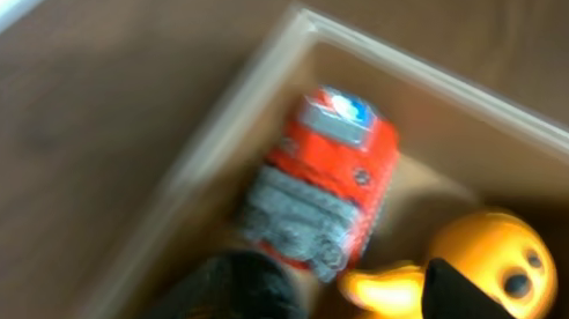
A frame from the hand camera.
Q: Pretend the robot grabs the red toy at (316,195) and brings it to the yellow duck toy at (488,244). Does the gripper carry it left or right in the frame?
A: right
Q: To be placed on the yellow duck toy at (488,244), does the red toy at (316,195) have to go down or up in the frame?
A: down
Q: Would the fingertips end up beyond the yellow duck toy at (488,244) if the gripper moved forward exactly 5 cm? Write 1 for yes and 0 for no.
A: 0
